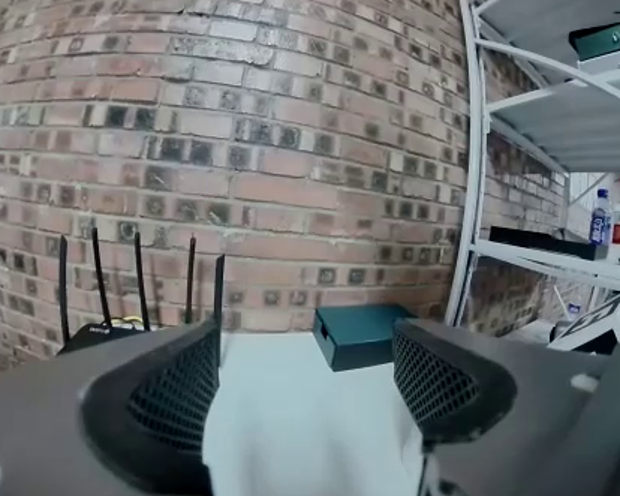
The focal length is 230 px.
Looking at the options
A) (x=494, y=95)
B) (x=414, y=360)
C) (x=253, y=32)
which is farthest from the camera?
(x=494, y=95)

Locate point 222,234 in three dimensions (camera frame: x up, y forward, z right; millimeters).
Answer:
(25, 450, -181)

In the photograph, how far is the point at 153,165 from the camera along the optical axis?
0.38 meters

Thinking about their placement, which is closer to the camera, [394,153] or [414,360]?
[414,360]

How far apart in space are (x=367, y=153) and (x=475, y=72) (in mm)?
484

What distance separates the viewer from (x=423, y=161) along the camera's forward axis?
54.0 cm

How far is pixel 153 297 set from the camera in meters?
0.44

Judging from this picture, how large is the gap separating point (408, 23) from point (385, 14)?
0.08 meters

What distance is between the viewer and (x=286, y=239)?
1.598 ft

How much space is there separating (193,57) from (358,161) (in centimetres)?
43.9

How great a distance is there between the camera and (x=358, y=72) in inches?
17.47

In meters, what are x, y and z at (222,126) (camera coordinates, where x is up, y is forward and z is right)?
(0.242, 0.401, -0.180)

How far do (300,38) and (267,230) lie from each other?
0.46 m

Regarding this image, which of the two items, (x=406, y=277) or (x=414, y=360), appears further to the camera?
(x=406, y=277)

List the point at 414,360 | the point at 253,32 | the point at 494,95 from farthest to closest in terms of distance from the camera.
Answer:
the point at 494,95 > the point at 253,32 > the point at 414,360

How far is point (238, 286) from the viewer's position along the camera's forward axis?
0.48 metres

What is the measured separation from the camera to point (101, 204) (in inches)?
14.43

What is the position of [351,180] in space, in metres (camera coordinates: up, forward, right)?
(0.154, 0.497, 0.095)

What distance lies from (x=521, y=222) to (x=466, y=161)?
46.6 centimetres

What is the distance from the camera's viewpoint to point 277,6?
1.164 feet

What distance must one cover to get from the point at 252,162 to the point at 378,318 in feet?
1.45

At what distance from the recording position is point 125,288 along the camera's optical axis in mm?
417

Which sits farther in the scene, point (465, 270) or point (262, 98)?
point (465, 270)
